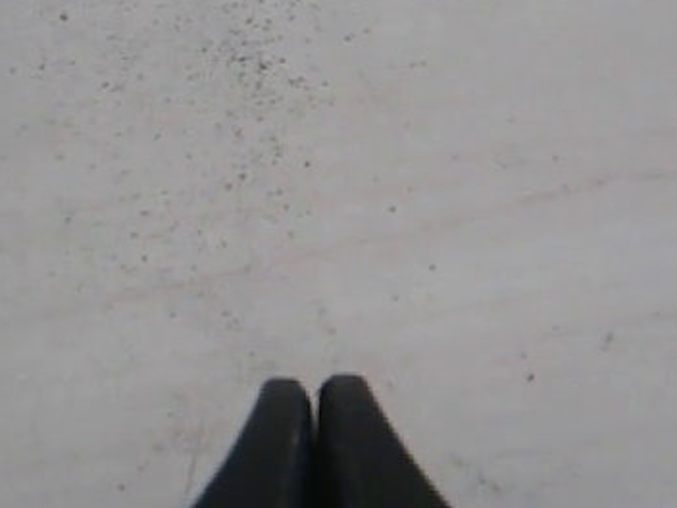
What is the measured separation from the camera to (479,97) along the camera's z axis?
17.7 cm

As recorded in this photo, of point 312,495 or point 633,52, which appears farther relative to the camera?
point 633,52

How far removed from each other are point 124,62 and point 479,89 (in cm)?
6.8

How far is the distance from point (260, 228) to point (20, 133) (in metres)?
0.050

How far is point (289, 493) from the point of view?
9.0cm

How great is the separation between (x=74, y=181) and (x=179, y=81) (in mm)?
27

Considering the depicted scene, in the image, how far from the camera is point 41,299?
0.170 meters

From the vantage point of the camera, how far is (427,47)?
0.180m

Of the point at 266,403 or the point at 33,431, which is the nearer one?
the point at 266,403

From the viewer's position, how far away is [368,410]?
108 mm

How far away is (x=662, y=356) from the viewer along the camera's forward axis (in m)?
0.165

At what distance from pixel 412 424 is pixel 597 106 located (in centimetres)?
6.8

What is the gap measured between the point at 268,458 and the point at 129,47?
11.1 centimetres

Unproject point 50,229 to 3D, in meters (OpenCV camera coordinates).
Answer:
(-0.053, -0.004, 0.173)

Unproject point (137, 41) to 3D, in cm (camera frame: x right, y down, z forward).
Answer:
(-3.9, -4.1, 18.2)

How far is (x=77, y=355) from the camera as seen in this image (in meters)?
0.167

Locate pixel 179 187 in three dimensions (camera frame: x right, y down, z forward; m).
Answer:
(-0.029, -0.012, 0.174)

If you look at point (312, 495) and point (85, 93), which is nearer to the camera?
point (312, 495)

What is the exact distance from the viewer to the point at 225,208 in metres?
0.173

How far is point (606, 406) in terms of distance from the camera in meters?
0.163
